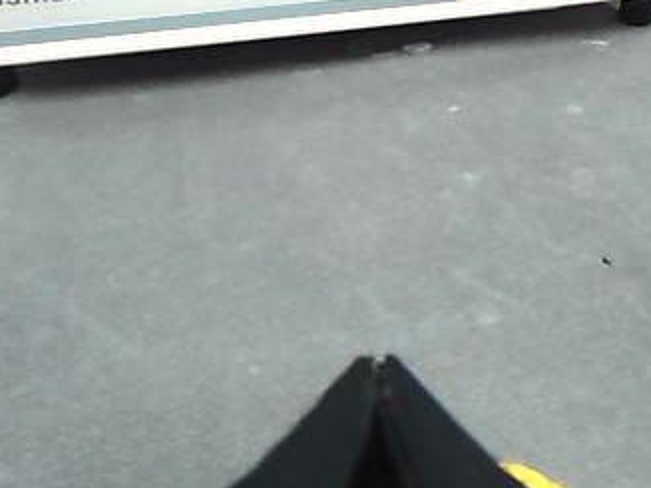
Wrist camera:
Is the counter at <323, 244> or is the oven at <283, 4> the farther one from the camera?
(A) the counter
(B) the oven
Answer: B
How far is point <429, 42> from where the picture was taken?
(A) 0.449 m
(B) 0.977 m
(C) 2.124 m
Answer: A
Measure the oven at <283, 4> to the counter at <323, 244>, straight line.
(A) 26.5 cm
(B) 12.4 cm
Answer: B
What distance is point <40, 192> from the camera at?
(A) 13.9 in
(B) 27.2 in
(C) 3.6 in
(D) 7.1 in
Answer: A
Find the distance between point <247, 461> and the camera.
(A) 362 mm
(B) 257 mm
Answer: B
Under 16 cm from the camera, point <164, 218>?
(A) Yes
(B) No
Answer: B
